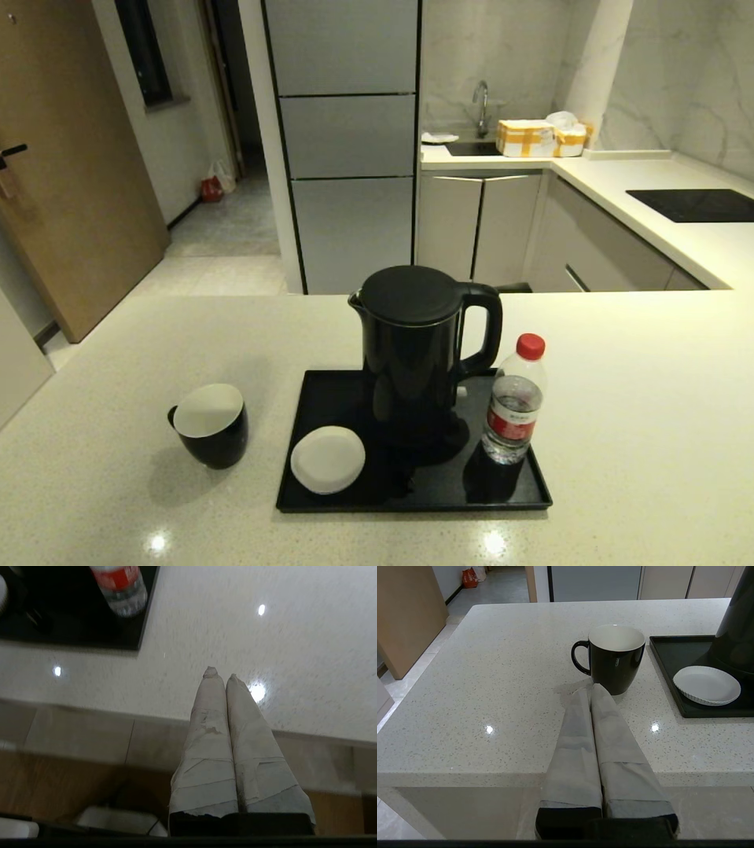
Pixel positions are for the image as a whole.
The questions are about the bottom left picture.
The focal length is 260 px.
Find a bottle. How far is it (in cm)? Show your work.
Position in the image: (120, 583)
Edges: (100, 591), (140, 570)
Size in the image = √((140 − 100)² + (591 − 570)²) = 45 px
Physical size ≈ 6.2 cm
Distance from the camera = focal length × physical size / size in the image = 260 × 6.2 / 45 = 35.8 cm
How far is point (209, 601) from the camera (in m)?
0.414
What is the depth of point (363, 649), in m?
0.376
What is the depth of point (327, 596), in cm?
40.8
